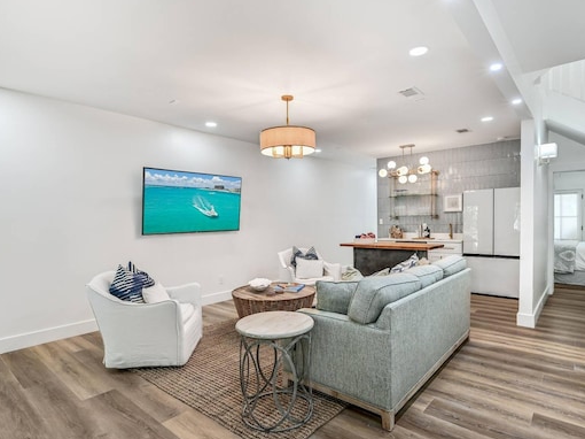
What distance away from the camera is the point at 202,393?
266 centimetres

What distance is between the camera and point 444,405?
242cm

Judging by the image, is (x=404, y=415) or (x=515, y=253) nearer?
(x=404, y=415)

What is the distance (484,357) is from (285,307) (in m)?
2.00

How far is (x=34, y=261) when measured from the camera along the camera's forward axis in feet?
12.7

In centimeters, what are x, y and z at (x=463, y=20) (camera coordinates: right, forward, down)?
(109, 219, -126)

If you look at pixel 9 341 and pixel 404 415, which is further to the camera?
pixel 9 341

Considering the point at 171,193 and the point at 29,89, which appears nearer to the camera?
the point at 29,89

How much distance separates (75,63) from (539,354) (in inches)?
200

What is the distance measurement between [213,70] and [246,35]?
72cm

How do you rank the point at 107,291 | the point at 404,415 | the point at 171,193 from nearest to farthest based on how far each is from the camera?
the point at 404,415 → the point at 107,291 → the point at 171,193

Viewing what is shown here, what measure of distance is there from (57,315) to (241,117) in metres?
3.21

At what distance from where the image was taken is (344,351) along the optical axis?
2352mm

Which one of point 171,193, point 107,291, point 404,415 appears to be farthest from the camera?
point 171,193

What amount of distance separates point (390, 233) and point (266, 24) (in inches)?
226

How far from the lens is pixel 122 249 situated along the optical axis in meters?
4.54

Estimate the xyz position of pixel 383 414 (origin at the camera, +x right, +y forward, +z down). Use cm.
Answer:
(58, 217, 123)

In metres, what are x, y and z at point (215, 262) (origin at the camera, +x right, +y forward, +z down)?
(-1.23, 5.60, 0.69)

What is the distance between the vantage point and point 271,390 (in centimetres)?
267

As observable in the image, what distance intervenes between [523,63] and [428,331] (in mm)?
2638

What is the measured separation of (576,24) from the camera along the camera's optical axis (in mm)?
2592

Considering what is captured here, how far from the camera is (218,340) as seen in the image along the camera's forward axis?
383cm

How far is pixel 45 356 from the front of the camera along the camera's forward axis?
3.53m
